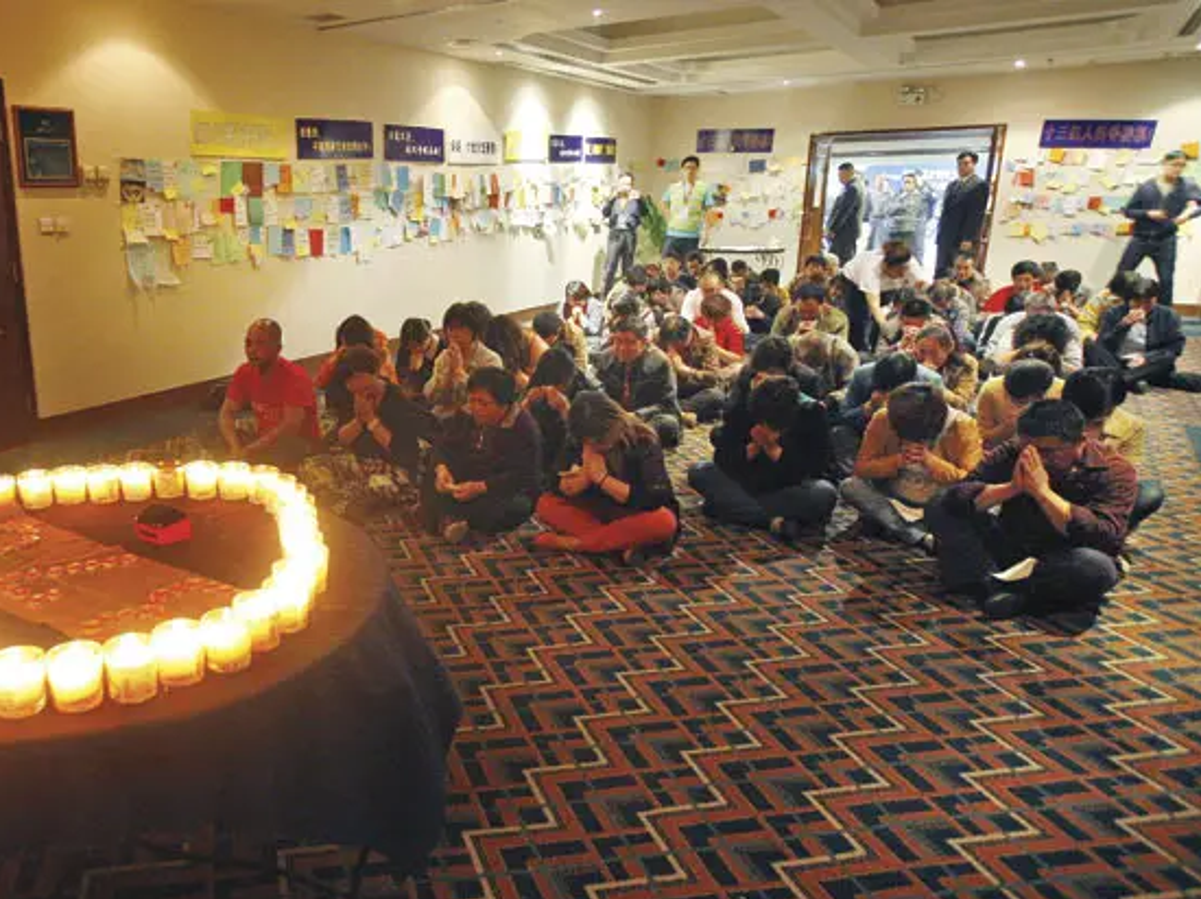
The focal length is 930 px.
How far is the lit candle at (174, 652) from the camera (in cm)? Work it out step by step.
Edges: (177, 618), (177, 687)
Actual size ≈ 12.3 cm
Size in pixels = 687 - 618 = 69 px
Depth = focal length × actual size / size in pixels = 930 × 12.3 / 69 = 165.8 cm
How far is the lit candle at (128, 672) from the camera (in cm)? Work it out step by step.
Edges: (131, 632), (131, 704)
Actual size ≈ 12.5 cm
Size in pixels = 704 - 632 = 72 px
Depth = focal length × actual size / size in pixels = 930 × 12.5 / 72 = 161.5 cm
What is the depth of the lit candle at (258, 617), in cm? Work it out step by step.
Edges: (245, 590), (274, 649)
Actual size ≈ 12.4 cm
Size in pixels = √((274 - 245)² + (649 - 590)²) = 66 px
Depth = focal length × actual size / size in pixels = 930 × 12.4 / 66 = 174.7 cm
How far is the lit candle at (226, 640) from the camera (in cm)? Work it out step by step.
Edges: (226, 607), (226, 673)
Actual size ≈ 12.2 cm
Size in pixels = 673 - 607 = 66 px
Depth = focal length × actual size / size in pixels = 930 × 12.2 / 66 = 171.9 cm
